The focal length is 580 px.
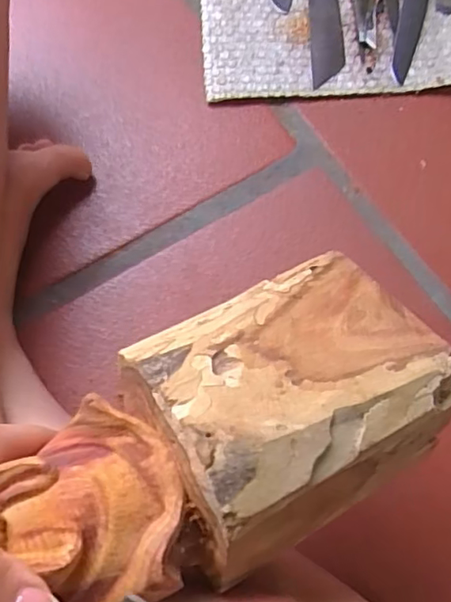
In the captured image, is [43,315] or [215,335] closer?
[215,335]

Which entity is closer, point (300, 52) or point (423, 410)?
point (423, 410)

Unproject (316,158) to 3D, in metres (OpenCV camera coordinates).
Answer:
(0.072, -0.113, 0.459)

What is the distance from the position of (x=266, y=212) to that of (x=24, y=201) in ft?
0.58

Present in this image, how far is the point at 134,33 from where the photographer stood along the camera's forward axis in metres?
0.50

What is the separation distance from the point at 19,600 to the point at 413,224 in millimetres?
373

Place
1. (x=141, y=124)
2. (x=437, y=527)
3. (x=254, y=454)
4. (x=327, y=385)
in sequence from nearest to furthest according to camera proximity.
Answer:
(x=254, y=454) → (x=327, y=385) → (x=437, y=527) → (x=141, y=124)

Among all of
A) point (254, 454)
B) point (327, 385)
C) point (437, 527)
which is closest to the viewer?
point (254, 454)

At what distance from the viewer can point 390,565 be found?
0.38m

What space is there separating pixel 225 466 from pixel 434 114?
0.40 meters

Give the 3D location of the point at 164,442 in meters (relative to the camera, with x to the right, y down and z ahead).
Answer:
(-0.021, 0.049, 0.203)

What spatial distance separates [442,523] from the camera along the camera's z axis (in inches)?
15.00

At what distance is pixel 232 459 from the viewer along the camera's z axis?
188 millimetres

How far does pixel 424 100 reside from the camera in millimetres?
485

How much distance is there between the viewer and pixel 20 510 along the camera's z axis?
191 mm

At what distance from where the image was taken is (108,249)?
0.43m

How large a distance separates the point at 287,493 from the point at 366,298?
93 millimetres

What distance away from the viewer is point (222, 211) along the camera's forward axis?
0.44 m

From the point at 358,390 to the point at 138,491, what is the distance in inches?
3.35

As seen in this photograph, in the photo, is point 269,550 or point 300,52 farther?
point 300,52

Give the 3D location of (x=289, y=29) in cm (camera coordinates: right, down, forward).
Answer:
(5.7, -23.9, 50.5)

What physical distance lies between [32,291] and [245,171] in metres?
0.19

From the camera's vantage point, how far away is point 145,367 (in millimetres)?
213
